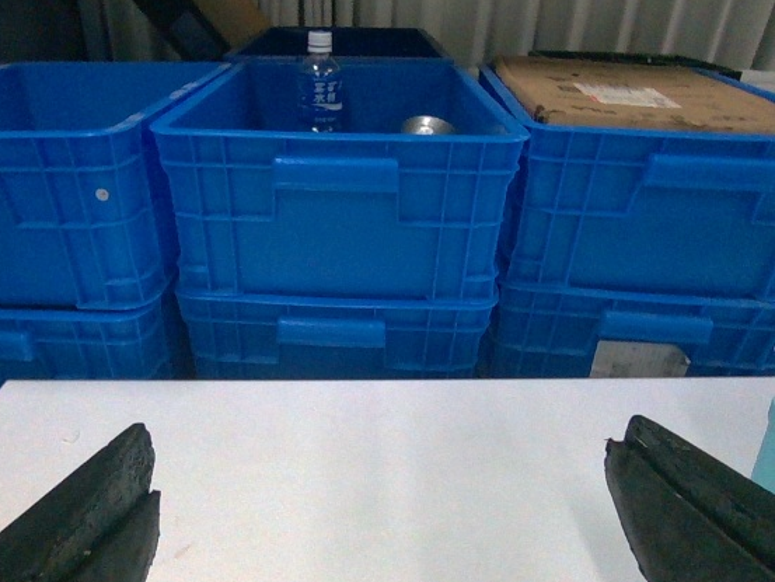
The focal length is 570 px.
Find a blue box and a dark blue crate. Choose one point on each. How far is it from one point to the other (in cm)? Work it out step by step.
Blue box: at (372, 211), depth ≈ 48.5 cm
Dark blue crate: at (617, 211), depth ≈ 51.5 cm
Offset in the image plane ≈ 22.5 cm
Depth offset = 51.5 - 48.5 = 3.0 cm
Straight-line distance = sqrt(offset in the image plane^2 + depth offset^2) = sqrt(22.5^2 + 3.0^2) = 22.7 cm
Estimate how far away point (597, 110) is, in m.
0.59
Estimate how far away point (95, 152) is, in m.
0.43
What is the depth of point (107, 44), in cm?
105.9
